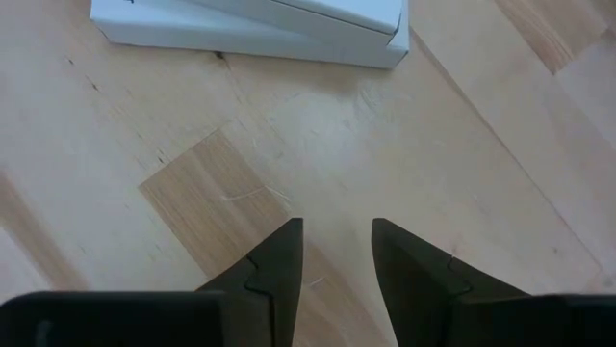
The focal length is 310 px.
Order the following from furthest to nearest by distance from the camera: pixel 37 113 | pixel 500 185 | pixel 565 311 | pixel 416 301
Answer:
pixel 500 185, pixel 37 113, pixel 416 301, pixel 565 311

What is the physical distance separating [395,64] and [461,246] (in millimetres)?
78

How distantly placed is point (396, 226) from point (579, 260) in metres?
0.099

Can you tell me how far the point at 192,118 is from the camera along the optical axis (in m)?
0.117

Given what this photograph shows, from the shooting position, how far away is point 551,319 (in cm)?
3.8

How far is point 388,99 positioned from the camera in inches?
5.10

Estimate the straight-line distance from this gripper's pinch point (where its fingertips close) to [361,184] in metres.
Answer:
0.023

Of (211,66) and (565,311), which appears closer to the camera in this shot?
(565,311)

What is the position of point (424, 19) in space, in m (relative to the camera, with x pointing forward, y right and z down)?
(0.137, 0.051, -0.068)

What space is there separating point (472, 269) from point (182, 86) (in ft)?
0.366

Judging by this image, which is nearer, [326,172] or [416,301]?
[416,301]

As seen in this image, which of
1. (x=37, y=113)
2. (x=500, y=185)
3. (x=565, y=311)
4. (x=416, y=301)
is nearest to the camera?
(x=565, y=311)

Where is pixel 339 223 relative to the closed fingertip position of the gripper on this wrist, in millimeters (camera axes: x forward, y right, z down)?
(11, 1, 0)

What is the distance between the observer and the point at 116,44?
0.382 feet

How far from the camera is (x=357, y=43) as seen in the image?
0.368 ft

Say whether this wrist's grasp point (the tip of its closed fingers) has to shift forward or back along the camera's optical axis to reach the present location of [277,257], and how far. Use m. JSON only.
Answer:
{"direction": "back", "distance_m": 0.035}

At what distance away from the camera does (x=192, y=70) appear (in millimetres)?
119

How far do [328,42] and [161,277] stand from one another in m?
0.102

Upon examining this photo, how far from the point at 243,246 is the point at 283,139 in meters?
0.043

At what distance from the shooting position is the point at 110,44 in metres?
0.116

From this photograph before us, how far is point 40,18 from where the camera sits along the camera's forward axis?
0.114 m

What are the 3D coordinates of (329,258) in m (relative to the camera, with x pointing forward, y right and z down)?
(0.118, 0.008, 0.032)

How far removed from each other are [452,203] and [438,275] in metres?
0.071

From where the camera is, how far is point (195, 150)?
0.116 metres

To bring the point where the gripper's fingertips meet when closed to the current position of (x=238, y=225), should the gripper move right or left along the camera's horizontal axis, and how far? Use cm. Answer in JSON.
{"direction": "left", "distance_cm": 3.6}

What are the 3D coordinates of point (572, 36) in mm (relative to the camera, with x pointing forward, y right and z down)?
(147, 125, -66)

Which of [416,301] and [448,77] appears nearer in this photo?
[416,301]
